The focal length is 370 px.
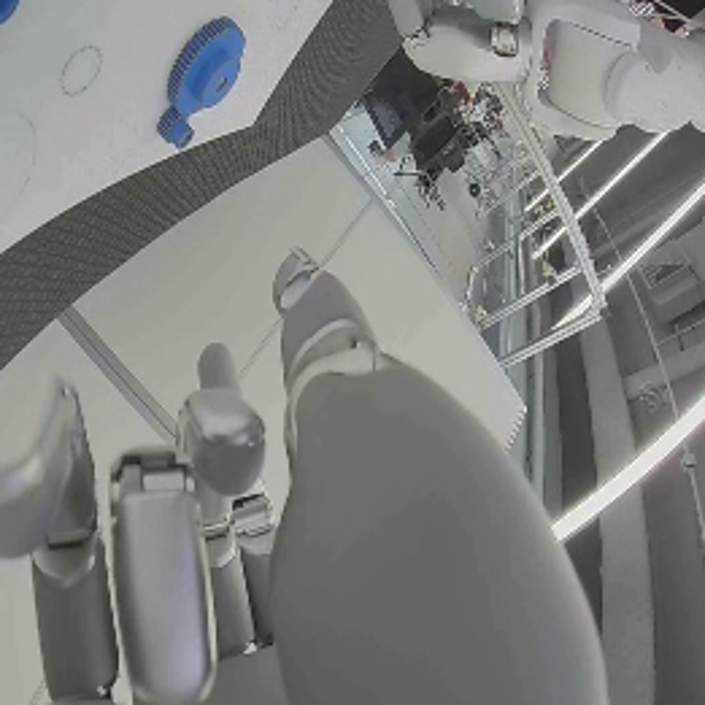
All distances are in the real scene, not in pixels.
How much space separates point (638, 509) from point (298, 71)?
287.2cm

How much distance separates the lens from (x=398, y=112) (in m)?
1.847

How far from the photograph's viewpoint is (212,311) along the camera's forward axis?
3.425 ft

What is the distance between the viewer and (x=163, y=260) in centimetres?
96.6

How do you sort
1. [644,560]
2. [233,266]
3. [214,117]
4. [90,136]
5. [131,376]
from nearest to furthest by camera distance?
[90,136] < [214,117] < [131,376] < [233,266] < [644,560]

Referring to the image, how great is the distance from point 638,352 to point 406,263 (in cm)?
287.5

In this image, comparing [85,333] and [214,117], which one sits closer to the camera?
[214,117]

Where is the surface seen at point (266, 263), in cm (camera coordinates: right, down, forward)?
(-28.1, -24.0, 118.5)

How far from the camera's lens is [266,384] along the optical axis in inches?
45.43

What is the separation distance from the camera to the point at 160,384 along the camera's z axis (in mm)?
881

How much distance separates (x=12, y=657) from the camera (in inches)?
27.31

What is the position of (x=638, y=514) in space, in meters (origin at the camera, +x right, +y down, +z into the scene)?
(2.032, 0.811, 2.020)

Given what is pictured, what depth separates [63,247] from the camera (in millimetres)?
243

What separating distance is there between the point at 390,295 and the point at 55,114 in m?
1.266

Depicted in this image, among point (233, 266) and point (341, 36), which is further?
point (233, 266)

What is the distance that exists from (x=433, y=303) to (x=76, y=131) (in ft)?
4.395

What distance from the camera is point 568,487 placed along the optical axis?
2548mm

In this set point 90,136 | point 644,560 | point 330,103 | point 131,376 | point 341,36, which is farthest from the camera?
point 644,560

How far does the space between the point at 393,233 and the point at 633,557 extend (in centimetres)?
227.8

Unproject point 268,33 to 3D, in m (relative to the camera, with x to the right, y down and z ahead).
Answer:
(-0.067, -0.227, 0.277)

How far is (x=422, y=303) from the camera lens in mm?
1407

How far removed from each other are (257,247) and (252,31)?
37.36 inches
